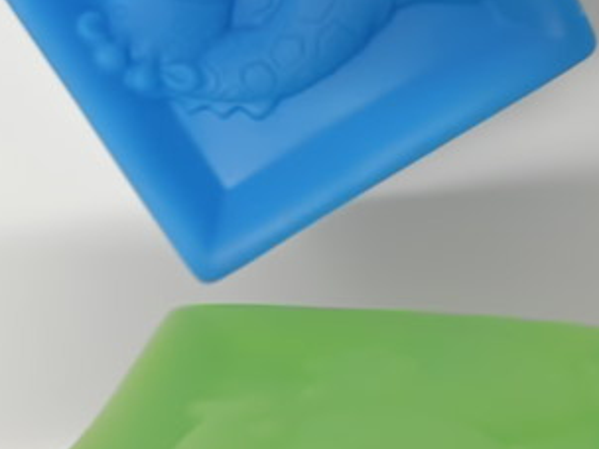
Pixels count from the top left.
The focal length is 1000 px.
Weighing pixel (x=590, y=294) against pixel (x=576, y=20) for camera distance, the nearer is pixel (x=576, y=20).
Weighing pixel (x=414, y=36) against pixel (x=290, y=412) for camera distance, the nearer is pixel (x=290, y=412).
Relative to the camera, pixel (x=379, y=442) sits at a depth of 8 cm.
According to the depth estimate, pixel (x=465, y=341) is 10 cm from the camera.
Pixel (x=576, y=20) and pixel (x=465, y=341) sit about 4 cm from each other.
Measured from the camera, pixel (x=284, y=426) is 9 cm away.
